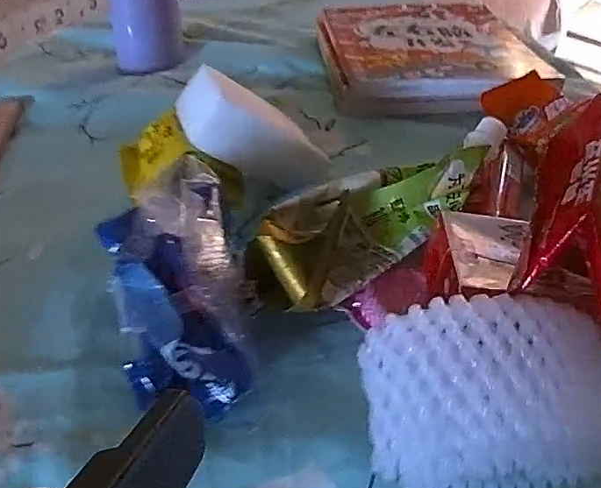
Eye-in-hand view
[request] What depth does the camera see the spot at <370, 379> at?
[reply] Approximately 165 mm.
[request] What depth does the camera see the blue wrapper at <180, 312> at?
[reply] Approximately 189 mm.
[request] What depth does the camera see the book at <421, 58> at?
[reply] Approximately 366 mm.
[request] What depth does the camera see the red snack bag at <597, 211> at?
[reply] Approximately 150 mm.
